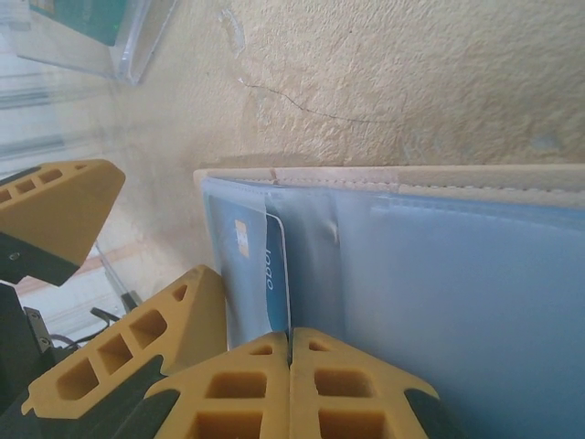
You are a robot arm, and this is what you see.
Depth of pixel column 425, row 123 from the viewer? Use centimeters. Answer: 6
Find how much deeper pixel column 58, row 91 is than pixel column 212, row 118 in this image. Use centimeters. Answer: 29
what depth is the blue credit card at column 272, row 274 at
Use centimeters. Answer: 10
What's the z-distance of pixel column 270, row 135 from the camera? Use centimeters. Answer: 10
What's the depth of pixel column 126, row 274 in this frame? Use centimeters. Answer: 46
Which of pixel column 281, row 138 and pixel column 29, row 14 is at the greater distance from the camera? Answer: pixel column 29, row 14
